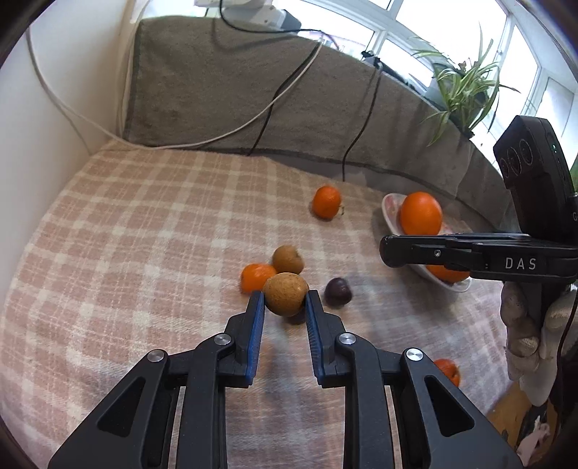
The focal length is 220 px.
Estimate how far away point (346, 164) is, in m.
0.356
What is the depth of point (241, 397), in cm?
10.9
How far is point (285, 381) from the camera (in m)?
0.125
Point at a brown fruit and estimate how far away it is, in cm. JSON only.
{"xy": [288, 259], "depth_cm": 18.0}
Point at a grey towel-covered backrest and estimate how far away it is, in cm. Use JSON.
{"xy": [203, 77], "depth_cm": 22.1}
